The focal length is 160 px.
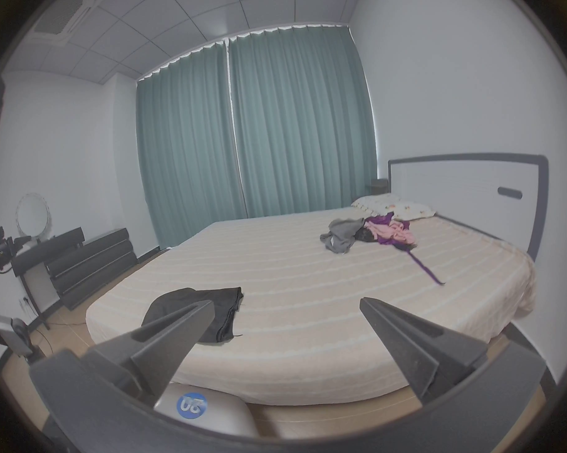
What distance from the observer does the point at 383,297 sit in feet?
1.333

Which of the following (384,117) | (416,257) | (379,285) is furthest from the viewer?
(384,117)

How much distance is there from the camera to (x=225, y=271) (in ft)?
2.226

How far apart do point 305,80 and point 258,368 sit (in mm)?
2362

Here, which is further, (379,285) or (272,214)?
(272,214)

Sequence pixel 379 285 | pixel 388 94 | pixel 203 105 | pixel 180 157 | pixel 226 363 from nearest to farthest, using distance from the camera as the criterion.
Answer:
pixel 226 363 → pixel 379 285 → pixel 388 94 → pixel 203 105 → pixel 180 157

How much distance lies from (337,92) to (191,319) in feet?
7.445

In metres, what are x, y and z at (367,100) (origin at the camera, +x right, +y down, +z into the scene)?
(1.026, -1.526, 1.489)

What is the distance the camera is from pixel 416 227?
0.800 metres

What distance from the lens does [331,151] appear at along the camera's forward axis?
172.9 cm

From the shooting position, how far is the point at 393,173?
1.376 metres

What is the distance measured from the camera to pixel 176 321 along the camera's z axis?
0.061 metres

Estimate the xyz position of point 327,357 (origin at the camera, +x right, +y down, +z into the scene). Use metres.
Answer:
(0.096, 0.284, 0.284)

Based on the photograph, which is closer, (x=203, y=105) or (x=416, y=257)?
(x=416, y=257)

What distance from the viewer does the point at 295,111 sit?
62.96 inches

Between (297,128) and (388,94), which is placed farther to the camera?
(297,128)

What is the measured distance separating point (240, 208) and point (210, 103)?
1414mm

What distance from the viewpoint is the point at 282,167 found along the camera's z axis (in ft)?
5.968

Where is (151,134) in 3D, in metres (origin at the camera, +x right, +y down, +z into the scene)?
(-1.931, -1.336, 1.717)

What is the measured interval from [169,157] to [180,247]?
5.136 feet

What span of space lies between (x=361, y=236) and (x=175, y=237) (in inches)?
99.83

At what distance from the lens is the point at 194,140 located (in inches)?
68.84

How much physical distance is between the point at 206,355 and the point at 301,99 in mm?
2211
